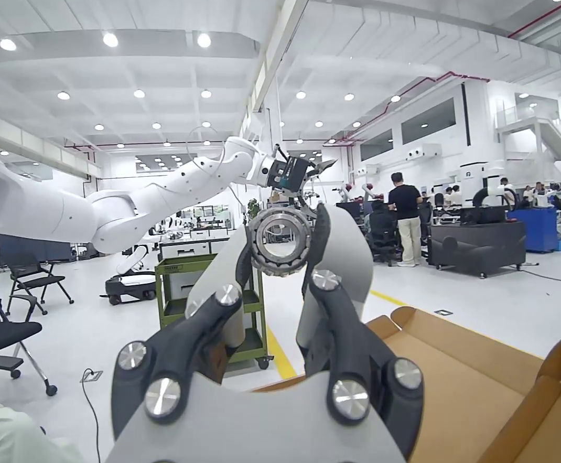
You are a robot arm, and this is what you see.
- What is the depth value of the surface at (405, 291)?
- Roughly 288.2 cm
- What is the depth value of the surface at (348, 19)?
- Roughly 328.7 cm
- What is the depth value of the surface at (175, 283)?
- Roughly 175.7 cm
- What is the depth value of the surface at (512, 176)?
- Roughly 501.5 cm
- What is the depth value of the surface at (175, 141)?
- Roughly 675.6 cm
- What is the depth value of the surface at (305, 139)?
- Roughly 679.3 cm
